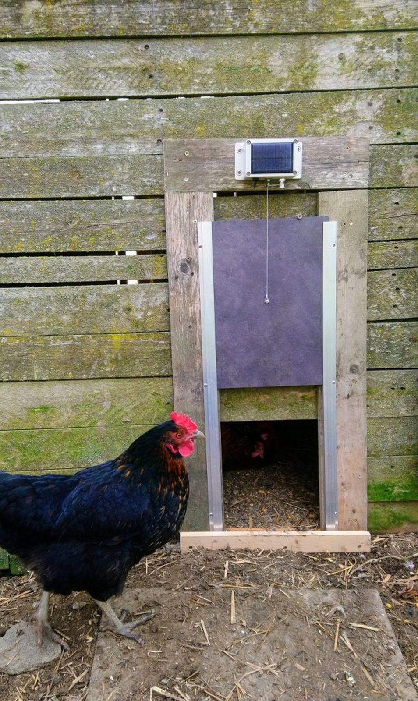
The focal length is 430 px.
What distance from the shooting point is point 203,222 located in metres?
2.40

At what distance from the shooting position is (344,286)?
246 centimetres

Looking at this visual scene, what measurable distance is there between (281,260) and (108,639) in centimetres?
213

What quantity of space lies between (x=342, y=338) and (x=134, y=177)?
150cm

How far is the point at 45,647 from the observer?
2.08m

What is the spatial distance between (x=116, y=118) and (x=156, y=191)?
442 millimetres

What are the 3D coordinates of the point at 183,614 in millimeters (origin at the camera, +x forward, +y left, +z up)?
(2168, 130, -1340)

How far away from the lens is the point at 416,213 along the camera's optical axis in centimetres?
244

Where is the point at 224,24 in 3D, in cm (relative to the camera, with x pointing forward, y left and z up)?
(227, -8, 173)

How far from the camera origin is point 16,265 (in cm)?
246

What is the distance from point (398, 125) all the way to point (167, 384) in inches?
77.1

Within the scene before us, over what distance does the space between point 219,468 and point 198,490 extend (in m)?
0.19

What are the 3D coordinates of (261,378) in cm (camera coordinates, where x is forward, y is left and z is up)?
(248, -30, -16)

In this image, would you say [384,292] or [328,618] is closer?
[328,618]

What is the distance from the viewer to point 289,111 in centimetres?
235

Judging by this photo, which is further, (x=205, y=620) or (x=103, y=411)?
(x=103, y=411)

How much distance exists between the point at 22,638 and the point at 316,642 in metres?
1.45

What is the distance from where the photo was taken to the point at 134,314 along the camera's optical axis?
98.3 inches

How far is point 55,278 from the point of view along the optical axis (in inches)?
97.1

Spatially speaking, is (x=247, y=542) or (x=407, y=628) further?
(x=247, y=542)

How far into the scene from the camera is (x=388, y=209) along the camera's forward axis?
2.44 metres
